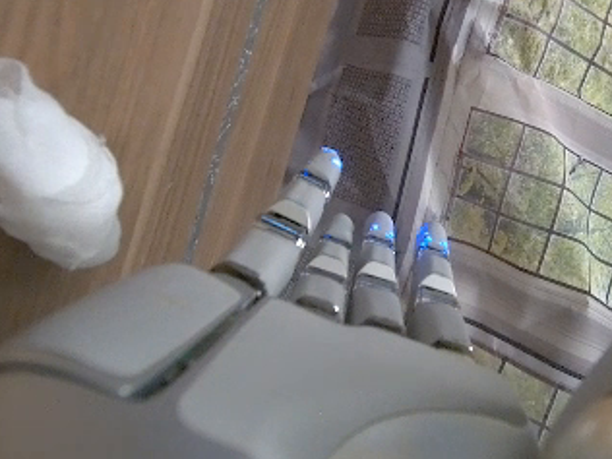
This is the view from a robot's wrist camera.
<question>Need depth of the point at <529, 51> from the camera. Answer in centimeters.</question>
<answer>Around 48.9 cm</answer>
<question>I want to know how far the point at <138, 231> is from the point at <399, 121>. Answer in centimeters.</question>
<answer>Around 36.9 cm</answer>
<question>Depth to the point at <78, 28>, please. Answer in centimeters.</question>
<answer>Around 18.3 cm</answer>
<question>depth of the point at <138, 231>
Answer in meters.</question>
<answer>Around 0.272 m</answer>
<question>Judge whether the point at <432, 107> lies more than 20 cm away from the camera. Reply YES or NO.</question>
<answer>YES</answer>
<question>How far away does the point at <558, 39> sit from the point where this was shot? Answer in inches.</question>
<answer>Around 19.1 in</answer>
